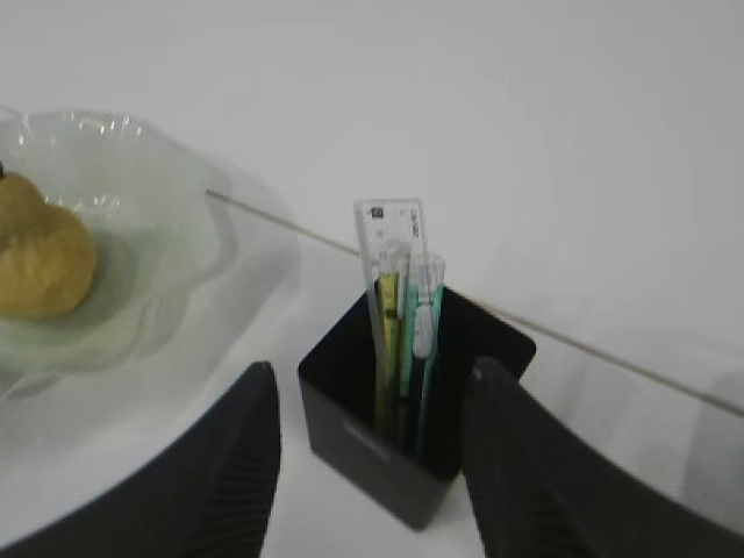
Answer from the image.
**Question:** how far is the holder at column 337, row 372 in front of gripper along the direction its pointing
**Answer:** about 0.117 m

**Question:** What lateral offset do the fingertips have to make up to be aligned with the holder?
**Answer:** left 0.012 m

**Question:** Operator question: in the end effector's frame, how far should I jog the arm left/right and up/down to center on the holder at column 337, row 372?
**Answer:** left 0.012 m; down 0.083 m

